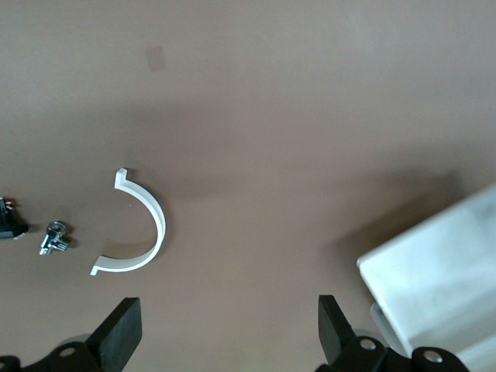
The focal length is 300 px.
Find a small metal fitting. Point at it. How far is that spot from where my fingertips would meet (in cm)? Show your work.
Where the fingertips would meet: pixel (231, 302), depth ≈ 16.4 cm
Small metal fitting: pixel (56, 239), depth ≈ 47.6 cm
Forward = object depth - fingertip depth = 47.6 - 16.4 = 31.2 cm
Right of the fingertips ≈ -30.0 cm
Down from the fingertips ≈ 1.7 cm
Distance = sqrt(forward^2 + right^2 + down^2) = sqrt(31.2^2 + (-30.0)^2 + 1.7^2) = 43.3 cm
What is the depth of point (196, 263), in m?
0.521
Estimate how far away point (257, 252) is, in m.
0.518
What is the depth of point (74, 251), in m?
0.500
